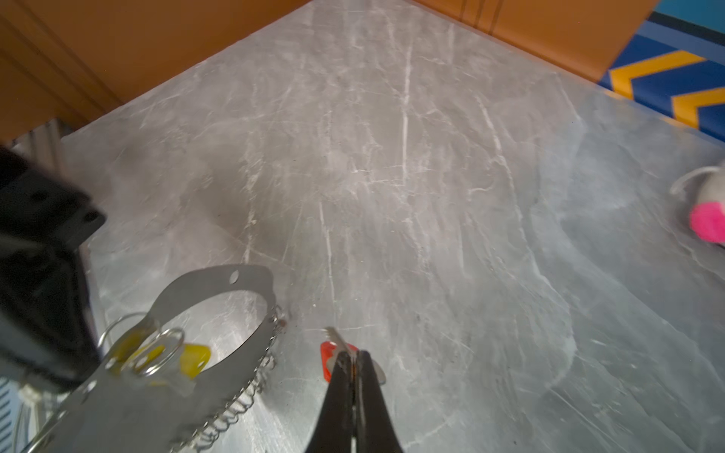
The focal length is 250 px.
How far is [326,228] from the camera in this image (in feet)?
1.062

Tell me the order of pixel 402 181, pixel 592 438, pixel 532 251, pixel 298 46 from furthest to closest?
pixel 298 46, pixel 402 181, pixel 532 251, pixel 592 438

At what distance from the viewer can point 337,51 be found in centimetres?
49.5

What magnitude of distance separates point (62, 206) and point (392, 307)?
0.262 meters

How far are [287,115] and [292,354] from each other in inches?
13.34

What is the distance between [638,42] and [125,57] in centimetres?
85.9

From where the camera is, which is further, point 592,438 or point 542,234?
point 542,234

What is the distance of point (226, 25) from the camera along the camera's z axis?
566mm

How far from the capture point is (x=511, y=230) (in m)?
0.297

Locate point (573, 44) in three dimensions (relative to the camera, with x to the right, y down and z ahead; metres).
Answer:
(0.356, -0.263, 0.410)

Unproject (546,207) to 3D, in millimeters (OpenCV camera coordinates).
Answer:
(231, -13, 305)

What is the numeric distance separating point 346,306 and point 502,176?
9.87 inches

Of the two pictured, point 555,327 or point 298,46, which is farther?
point 298,46

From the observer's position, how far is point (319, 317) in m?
0.276

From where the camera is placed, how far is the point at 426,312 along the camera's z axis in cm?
26.7

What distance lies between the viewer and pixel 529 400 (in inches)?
8.87

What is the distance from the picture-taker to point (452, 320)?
0.261 meters

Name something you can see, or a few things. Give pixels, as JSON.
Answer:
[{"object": "keyring", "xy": [154, 353]}]
